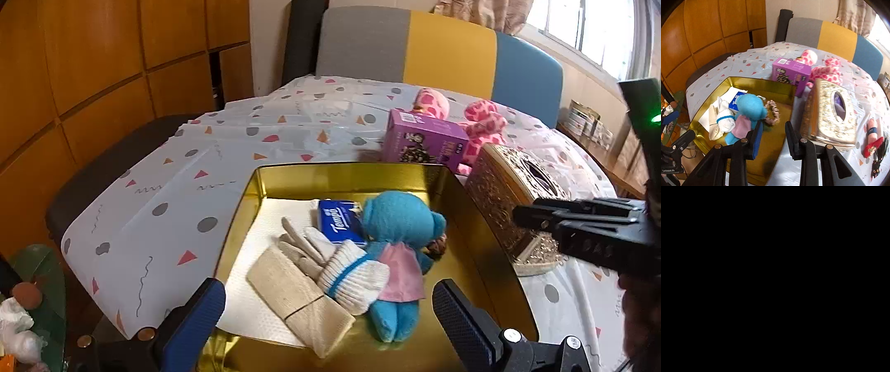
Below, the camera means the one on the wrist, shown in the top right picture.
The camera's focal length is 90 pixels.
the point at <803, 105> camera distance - 28.3 centimeters
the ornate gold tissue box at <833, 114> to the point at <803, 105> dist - 14.5 centimeters
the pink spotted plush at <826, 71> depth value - 24.1 centimeters
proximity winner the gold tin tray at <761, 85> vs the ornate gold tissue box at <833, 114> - the ornate gold tissue box
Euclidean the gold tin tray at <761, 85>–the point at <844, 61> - 70.0 centimeters
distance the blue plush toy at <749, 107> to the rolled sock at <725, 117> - 7.3 centimeters
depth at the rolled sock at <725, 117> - 19.5 centimeters
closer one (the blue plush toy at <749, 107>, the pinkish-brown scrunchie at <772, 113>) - the blue plush toy
